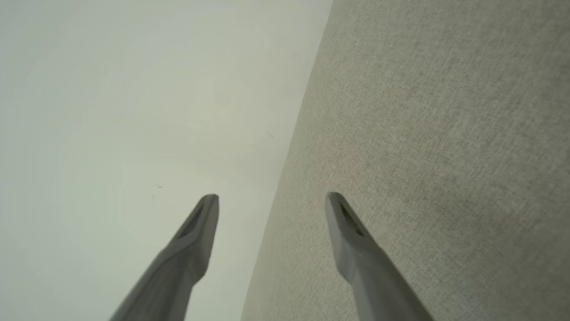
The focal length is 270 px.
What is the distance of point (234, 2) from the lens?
1.755 ft

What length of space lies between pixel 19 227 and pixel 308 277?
83.7cm

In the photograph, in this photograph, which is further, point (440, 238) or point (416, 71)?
point (416, 71)

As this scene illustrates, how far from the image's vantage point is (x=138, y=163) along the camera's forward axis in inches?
25.03

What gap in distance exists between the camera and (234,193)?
0.705m

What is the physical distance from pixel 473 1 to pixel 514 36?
3.8 centimetres

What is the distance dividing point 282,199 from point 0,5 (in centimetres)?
61.3

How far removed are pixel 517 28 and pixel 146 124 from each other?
63.0 cm

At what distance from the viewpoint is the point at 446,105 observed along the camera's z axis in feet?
0.507

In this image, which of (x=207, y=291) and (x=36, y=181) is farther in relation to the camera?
(x=207, y=291)

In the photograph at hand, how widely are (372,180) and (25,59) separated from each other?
26.93 inches

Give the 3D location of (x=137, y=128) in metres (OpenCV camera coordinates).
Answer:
(-0.330, -0.071, 0.602)

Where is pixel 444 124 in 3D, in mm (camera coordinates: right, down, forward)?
(90, -20, 154)

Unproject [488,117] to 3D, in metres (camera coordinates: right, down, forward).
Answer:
(0.098, -0.021, 0.131)

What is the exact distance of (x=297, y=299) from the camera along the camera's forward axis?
0.948 ft

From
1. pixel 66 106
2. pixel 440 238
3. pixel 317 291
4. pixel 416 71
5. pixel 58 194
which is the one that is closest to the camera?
pixel 440 238

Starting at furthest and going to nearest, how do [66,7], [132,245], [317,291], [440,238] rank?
[132,245] → [66,7] → [317,291] → [440,238]

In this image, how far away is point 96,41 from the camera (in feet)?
1.719

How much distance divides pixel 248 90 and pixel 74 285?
2.657ft

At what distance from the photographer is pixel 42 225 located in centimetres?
67.0

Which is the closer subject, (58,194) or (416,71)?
(416,71)

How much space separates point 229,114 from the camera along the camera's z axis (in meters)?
0.618

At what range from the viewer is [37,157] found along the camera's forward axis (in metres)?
0.596
